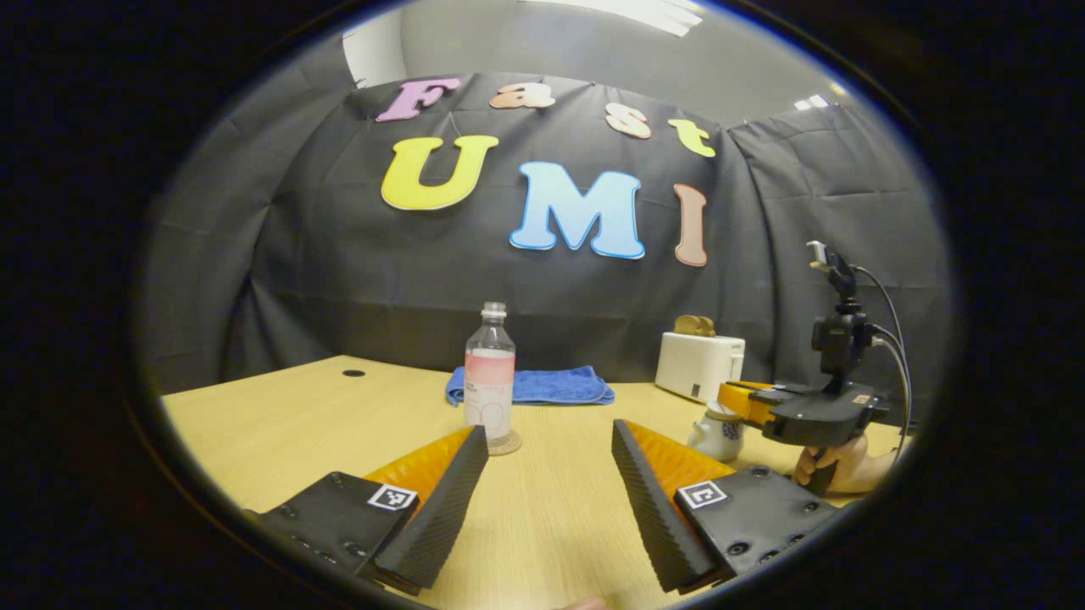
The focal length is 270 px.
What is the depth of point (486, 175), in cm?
69.3
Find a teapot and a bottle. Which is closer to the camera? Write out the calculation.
Teapot: at (714, 430), depth ~ 25.9 cm
Bottle: at (489, 377), depth ~ 30.8 cm
Comparison: 25.9 < 30.8
Answer: teapot
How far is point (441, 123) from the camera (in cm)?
69.5
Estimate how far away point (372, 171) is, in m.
0.64
